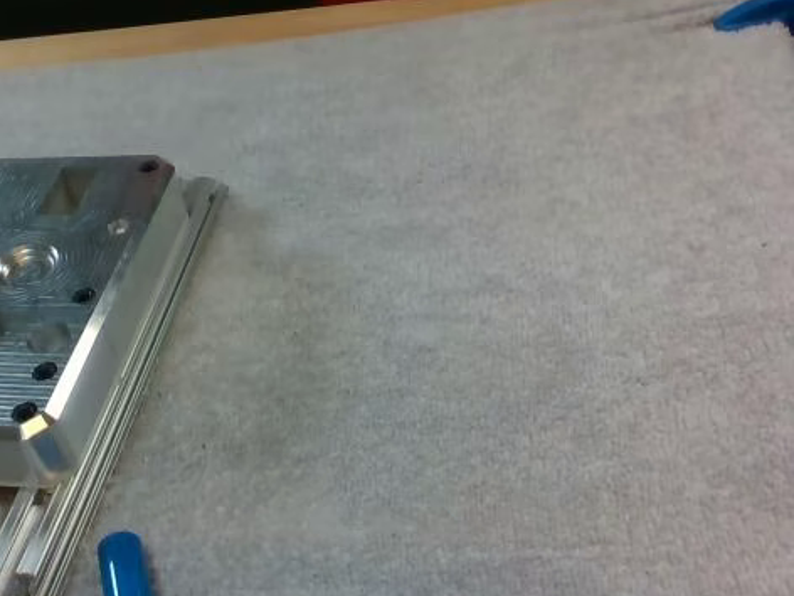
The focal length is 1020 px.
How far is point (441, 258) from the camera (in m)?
0.506
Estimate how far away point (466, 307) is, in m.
0.478
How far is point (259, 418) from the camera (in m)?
0.455
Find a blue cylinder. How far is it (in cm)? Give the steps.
Location: (123, 564)
Opposite edges: (101, 581), (147, 571)
Span in the image = sqrt((147 - 101)^2 + (581 - 571)^2) = 47 px
True span: about 1.8 cm
Depth = focal length * true span / span in the image = 1020 * 1.8 / 47 = 39.1 cm
